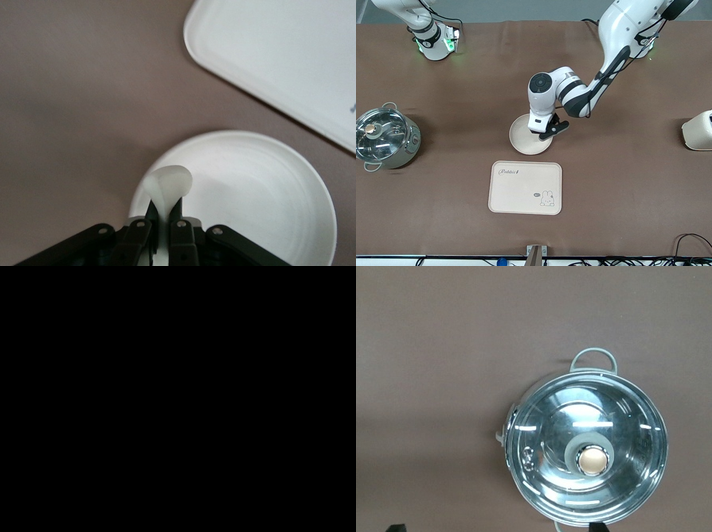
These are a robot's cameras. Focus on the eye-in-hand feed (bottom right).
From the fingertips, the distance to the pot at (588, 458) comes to 27.4 centimeters.
